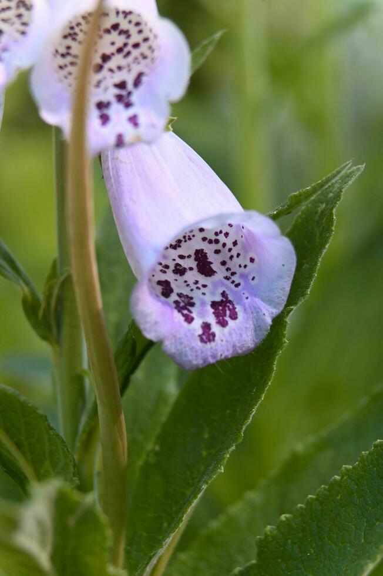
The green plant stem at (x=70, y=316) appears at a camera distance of 0.250 meters.
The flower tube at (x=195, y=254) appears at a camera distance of 0.237 meters.
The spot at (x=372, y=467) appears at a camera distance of 0.237 meters.
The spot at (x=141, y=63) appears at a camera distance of 0.212 meters.
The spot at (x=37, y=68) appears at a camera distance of 0.201 meters.
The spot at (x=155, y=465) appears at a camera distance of 0.270 meters.
